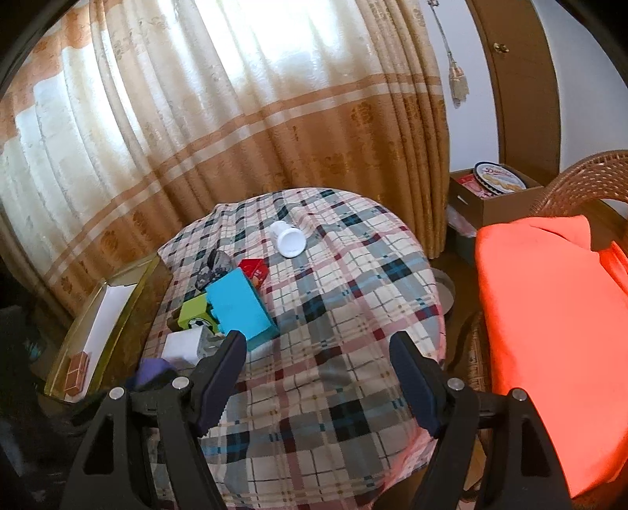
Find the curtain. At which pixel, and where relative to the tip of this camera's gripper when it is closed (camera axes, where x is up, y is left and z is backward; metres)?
(236, 118), offset (0.415, 0.202, -0.361)

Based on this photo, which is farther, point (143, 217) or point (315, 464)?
point (143, 217)

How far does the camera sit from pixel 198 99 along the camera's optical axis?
17.95 inches

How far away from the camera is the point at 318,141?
658mm

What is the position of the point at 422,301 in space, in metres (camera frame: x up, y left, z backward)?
(-0.024, -0.081, -0.173)

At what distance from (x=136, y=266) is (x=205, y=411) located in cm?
42.4

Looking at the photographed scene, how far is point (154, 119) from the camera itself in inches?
17.94

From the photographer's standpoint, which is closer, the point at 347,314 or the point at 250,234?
the point at 347,314

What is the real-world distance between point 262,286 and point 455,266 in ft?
2.934

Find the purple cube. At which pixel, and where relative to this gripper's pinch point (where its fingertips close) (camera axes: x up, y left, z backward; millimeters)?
(151, 371), offset (-47, 137, -23)

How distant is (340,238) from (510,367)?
0.273 m

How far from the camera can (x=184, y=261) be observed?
383 mm

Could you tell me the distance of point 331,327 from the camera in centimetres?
18.6

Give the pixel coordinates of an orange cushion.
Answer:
(550,334)

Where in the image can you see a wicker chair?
[581, 183]

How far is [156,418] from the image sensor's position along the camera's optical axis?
54mm

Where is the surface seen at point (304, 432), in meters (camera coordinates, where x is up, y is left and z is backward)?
(-0.101, 0.008, -0.125)

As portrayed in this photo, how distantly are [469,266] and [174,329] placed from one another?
1.011 m

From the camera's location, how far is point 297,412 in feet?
0.456

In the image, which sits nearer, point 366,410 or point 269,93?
point 366,410

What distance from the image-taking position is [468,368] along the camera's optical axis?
0.924 feet

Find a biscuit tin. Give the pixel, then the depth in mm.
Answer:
(497,179), 710 mm
